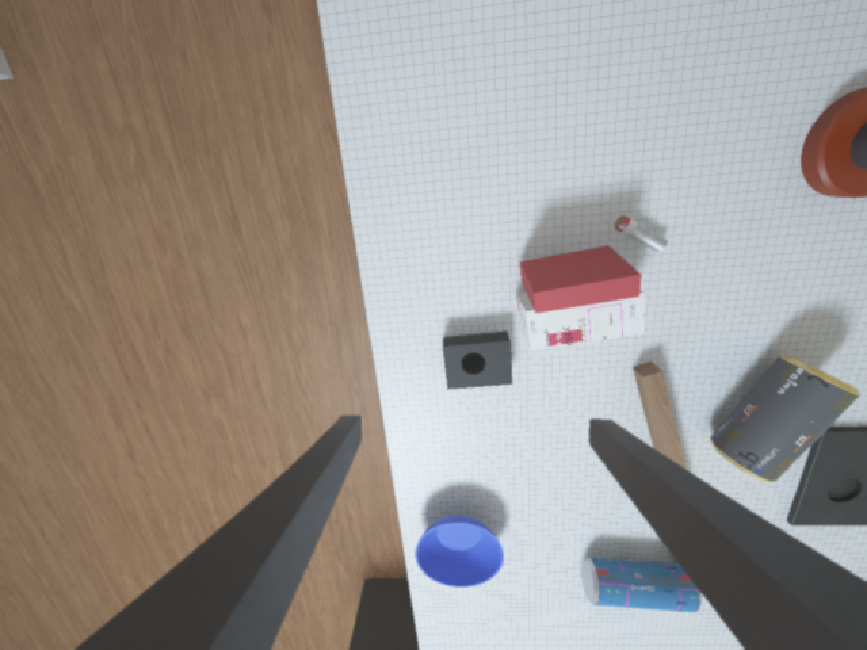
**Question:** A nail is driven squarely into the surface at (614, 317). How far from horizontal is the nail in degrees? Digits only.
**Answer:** 90

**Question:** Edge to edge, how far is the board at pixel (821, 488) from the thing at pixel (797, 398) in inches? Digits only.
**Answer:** 2

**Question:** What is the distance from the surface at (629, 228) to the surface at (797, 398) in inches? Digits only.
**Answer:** 9

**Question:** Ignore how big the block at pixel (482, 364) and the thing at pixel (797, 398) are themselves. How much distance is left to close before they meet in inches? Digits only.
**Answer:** 9

